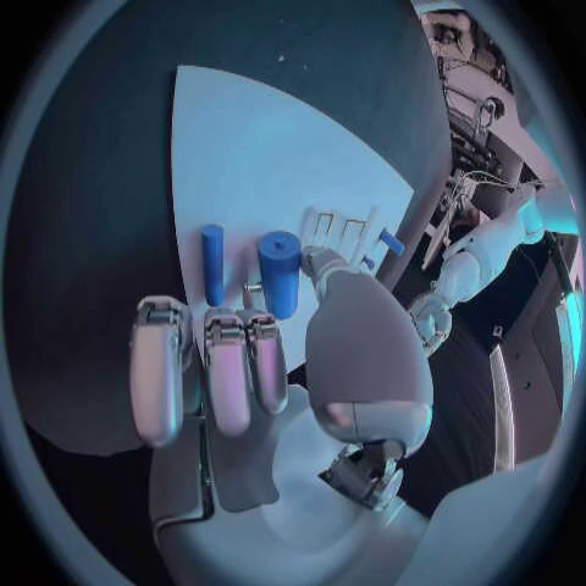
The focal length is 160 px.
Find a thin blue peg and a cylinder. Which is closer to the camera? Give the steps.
Thin blue peg: at (214, 261), depth ≈ 10.0 cm
Cylinder: at (280, 272), depth ≈ 12.5 cm
Compare the depths: 10.0 < 12.5
Closer: thin blue peg
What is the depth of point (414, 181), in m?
0.25
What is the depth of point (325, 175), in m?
0.13
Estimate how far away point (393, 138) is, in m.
0.15
